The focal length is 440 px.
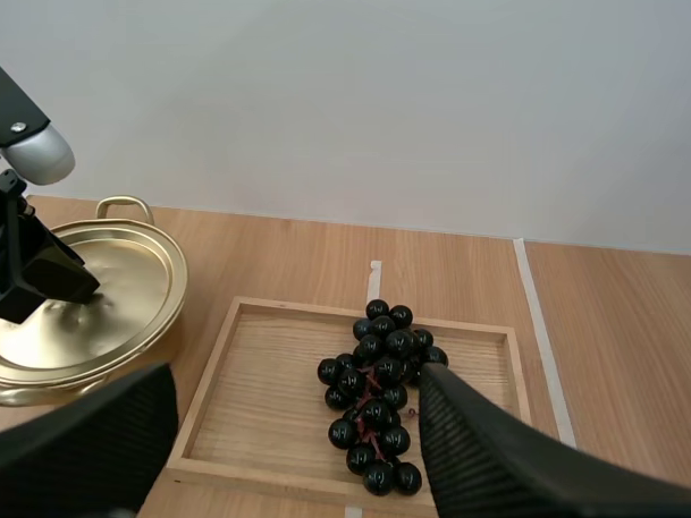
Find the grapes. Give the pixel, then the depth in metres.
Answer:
(378, 401), 0.316 metres

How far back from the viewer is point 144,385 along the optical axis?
0.325 ft

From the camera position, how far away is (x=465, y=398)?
0.092 m

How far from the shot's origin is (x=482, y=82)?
39.4 cm

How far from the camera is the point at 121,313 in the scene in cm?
33.6

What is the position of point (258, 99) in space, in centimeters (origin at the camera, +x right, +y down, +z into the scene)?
(-8.5, -15.6, 43.1)

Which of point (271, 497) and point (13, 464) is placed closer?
point (13, 464)

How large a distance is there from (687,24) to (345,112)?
0.284 meters

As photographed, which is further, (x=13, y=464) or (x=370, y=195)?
(x=370, y=195)

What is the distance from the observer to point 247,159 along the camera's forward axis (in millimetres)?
482

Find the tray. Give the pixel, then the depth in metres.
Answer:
[270,408], 0.352 metres

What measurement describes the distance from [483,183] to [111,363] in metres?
0.381

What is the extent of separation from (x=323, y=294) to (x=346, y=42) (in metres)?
0.235

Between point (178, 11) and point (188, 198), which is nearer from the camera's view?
point (178, 11)

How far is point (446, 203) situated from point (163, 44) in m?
0.321

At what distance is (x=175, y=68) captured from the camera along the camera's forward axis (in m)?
0.419

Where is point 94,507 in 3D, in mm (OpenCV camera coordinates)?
(-46, 46, 80)

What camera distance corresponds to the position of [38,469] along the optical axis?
0.066 meters

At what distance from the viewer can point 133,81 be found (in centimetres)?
43.2
